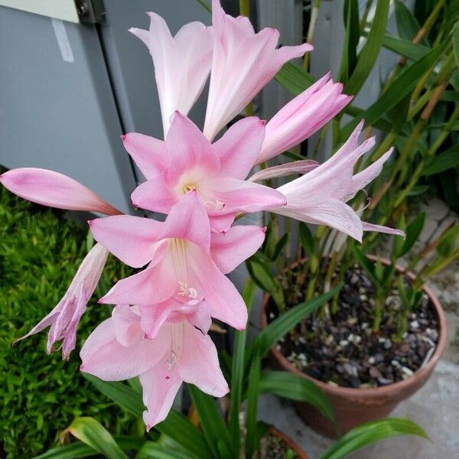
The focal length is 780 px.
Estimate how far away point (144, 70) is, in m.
0.89
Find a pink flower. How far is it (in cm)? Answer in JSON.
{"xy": [179, 259], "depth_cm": 58.0}
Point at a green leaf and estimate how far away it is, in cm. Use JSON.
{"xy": [239, 372], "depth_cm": 88.6}
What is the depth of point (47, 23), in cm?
86.5
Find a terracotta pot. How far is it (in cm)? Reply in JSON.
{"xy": [361, 398], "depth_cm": 100.8}
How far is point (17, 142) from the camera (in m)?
1.07
